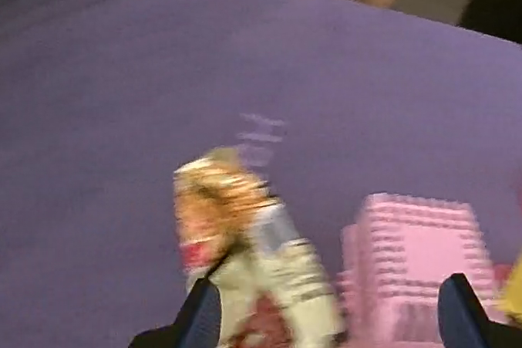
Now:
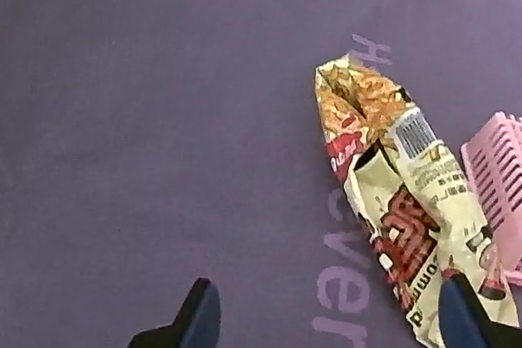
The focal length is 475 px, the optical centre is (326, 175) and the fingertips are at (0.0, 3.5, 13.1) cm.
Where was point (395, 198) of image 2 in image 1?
[253, 301]
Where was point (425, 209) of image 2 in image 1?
[281, 313]
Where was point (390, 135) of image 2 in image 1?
[249, 235]
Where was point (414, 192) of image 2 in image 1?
[270, 295]
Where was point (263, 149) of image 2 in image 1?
[135, 252]
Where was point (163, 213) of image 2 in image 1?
[43, 322]
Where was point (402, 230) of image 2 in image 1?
[262, 333]
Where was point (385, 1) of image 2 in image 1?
[292, 65]
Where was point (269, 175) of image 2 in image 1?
[138, 280]
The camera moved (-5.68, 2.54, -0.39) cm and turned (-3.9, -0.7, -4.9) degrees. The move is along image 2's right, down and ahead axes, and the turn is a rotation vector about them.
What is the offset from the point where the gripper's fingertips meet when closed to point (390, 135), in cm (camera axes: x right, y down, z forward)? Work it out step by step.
In image 1: (249, 235)
Lens distortion: small
Corrected for the turn = (249, 235) rotated by (3.9, 0.7, 4.9) degrees = (252, 196)
Disparity in x = 252 - 390 = -138 px
Pixels from centre = 252 - 326 = -74 px
Depth = (focal length × move right - pixels from centre × move ahead) / disparity = (475 × (-5.68) - (-74) × (-0.39)) / (-138) = (-2698 - 28.86) / (-138) = -2726.86 / (-138) = 19.8 cm
Right of the camera = (x - centre x) × depth / focal length = (390 - 326) × 19.8 / 475 = 2.7 cm
Down from the camera = (y - centre y) × depth / focal length = (135 - 175) × 19.8 / 475 = -1.7 cm
Offset = (right, down, depth) - fingertips = (2.7, -1.7, 19.8) - (0.0, 3.5, 13.1) = (2.7, -5.2, 6.7) cm
If I closed now, would that point be between the fingertips? no
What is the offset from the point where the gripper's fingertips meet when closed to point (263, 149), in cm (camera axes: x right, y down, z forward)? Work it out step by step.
In image 1: (135, 252)
Lens distortion: too large to triangulate
Depth by eye ≈ 20.3 cm
Right of the camera = (x - centre x) × depth / focal length = (263 - 326) × 20.3 / 475 = -2.7 cm
Down from the camera = (y - centre y) × depth / focal length = (149 - 175) × 20.3 / 475 = -1.1 cm
Offset = (right, down, depth) - fingertips = (-2.7, -1.1, 20.3) - (0.0, 3.5, 13.1) = (-2.7, -4.6, 7.2) cm
If I closed now, would that point be between the fingertips? no
